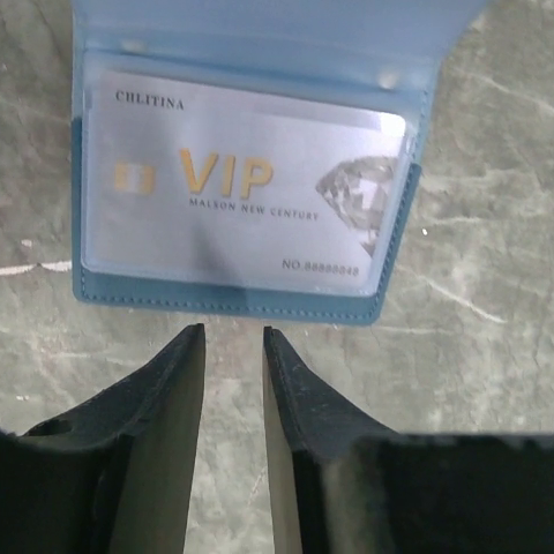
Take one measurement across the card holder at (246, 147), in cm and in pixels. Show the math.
Actual size ≈ 10.1 cm
Edge pixels: (73, 162), (417, 162)
Size in pixels = 417 − 73 = 344 px
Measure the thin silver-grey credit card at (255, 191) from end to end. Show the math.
Actual size ≈ 9.2 cm
Edge pixels: (84, 168), (397, 211)
Size in pixels = √((397 − 84)² + (211 − 168)²) = 316 px
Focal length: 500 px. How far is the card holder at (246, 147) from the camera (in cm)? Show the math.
Depth = focal length × actual size ÷ size in pixels = 500 × 10.1 ÷ 344 = 14.7 cm
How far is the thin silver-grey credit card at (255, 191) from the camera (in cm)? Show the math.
Depth = focal length × actual size ÷ size in pixels = 500 × 9.2 ÷ 316 = 14.6 cm
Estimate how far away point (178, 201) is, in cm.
14.5
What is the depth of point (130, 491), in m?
0.065
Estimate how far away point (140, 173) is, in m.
0.141
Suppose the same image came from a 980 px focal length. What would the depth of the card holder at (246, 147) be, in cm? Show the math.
Depth = focal length × actual size ÷ size in pixels = 980 × 10.1 ÷ 344 = 28.8 cm
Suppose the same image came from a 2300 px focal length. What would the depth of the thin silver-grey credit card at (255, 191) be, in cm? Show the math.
Depth = focal length × actual size ÷ size in pixels = 2300 × 9.2 ÷ 316 = 67.0 cm
